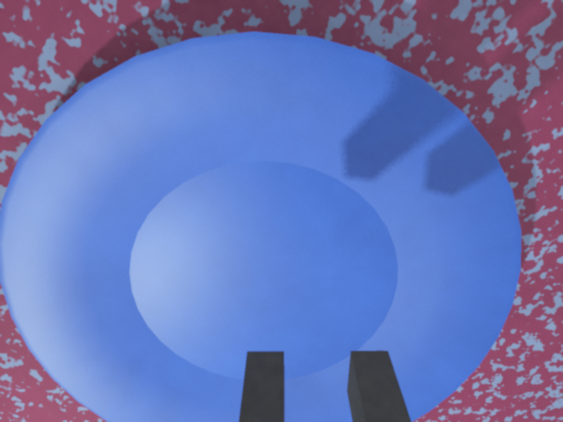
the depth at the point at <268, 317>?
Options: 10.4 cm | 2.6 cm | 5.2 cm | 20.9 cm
20.9 cm
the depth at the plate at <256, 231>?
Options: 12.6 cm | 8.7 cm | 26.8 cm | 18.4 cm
18.4 cm
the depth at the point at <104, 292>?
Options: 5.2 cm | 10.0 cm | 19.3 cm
19.3 cm
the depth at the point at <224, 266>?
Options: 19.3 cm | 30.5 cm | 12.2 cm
19.3 cm
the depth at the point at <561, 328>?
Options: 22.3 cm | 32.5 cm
22.3 cm
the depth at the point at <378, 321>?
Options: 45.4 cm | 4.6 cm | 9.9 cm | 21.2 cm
21.2 cm
